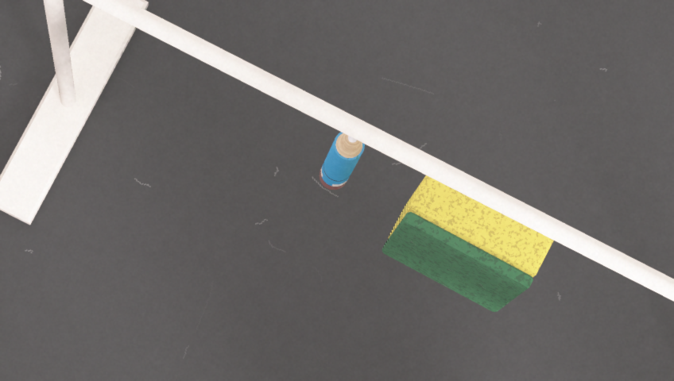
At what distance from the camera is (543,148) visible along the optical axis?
4.582 feet

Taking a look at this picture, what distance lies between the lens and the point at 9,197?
4.423 ft

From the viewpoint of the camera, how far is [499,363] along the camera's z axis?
137.1cm

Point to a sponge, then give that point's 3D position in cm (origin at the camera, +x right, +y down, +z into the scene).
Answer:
(466, 245), at (6.4, 2.7, 107.9)

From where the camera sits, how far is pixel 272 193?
4.514 ft

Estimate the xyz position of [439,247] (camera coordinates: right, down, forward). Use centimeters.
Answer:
(5.2, 2.9, 109.5)

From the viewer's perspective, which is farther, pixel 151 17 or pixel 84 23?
pixel 84 23

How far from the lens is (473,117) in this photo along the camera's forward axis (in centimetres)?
139.6

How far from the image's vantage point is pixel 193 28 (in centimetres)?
138.9

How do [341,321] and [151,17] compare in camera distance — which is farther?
[341,321]

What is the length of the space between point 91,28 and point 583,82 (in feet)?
1.045

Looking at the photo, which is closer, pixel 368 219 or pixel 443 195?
pixel 443 195

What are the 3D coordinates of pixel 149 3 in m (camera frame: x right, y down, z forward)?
(-0.120, -0.120, 1.389)

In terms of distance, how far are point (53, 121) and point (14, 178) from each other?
4.3 cm

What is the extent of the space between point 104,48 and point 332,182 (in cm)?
25.8

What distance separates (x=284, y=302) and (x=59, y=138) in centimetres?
17.4

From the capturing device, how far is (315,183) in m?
1.379

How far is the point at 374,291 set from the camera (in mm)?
1371
